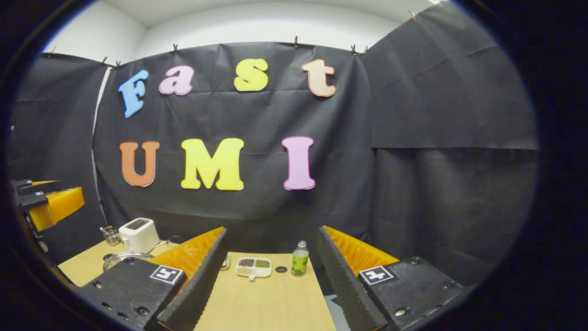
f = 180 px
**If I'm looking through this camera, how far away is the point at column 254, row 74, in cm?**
88.7 centimetres

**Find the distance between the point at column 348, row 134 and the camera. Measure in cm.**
95.2 centimetres

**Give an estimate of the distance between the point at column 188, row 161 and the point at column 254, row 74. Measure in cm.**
67.3 centimetres

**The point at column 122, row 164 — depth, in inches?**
27.0 inches

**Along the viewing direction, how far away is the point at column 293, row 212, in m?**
0.947 metres

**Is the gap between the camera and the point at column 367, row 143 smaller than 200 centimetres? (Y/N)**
Y

